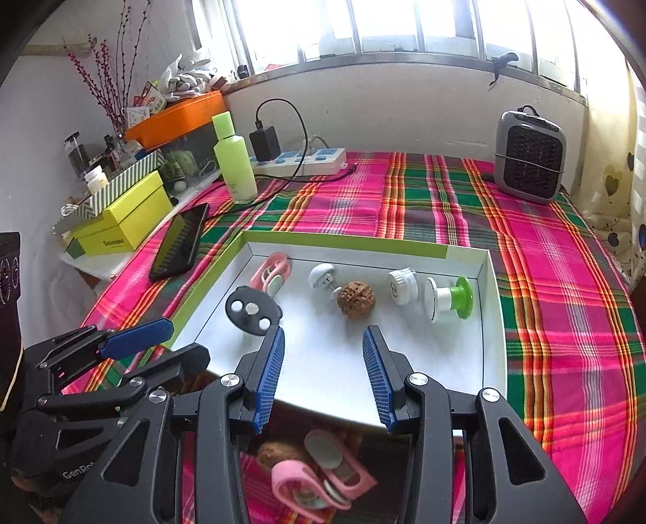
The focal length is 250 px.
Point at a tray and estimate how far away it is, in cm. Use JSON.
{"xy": [324, 377], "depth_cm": 16.5}
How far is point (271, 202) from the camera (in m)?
0.37
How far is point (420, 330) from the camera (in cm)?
17.6
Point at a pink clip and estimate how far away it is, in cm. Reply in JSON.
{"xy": [277, 266], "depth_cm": 22.9}
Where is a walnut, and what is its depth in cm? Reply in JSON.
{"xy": [355, 299], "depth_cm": 18.1}
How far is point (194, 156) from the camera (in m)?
0.51
